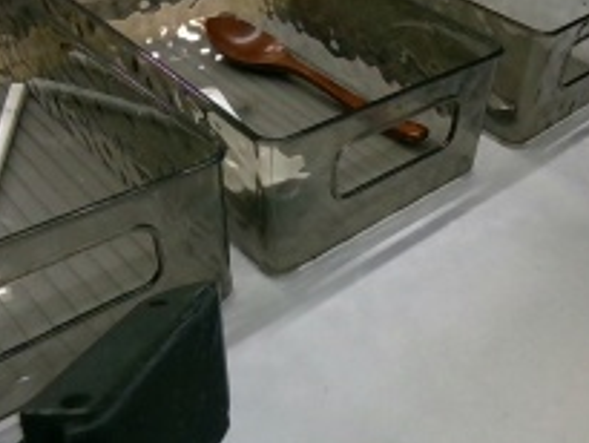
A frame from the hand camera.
<question>30 cm — is the spot at pixel (x=294, y=53) closer than that to the camera?</question>
<answer>No.</answer>
<question>the spot at pixel (x=308, y=384) vs the spot at pixel (x=93, y=125), which is further away
Reply in plain English.</question>
<answer>Of the two, the spot at pixel (x=308, y=384) and the spot at pixel (x=93, y=125), the farther is the spot at pixel (x=93, y=125).</answer>
<question>What's the distance to the spot at pixel (x=495, y=18) from the camera position? In centimetres, please. Reply in plain English.</question>
<answer>The camera depth at the spot at pixel (x=495, y=18) is 35.2 cm.</answer>
<question>What's the depth of the spot at pixel (x=139, y=70) in this frame? In centimetres, please. Reply in plain English.</question>
<answer>The spot at pixel (x=139, y=70) sits 30.3 cm from the camera.</answer>
<question>Estimate the distance between the camera and the spot at pixel (x=205, y=220). In centimetres, please. Reply in plain English.</question>
<answer>The camera depth at the spot at pixel (x=205, y=220) is 25.3 cm.</answer>
<question>Give the depth of the spot at pixel (x=400, y=352) relative to the camera. In centimetres, please. Reply in plain English.</question>
<answer>Looking through the camera, the spot at pixel (x=400, y=352) is about 26.5 cm away.</answer>
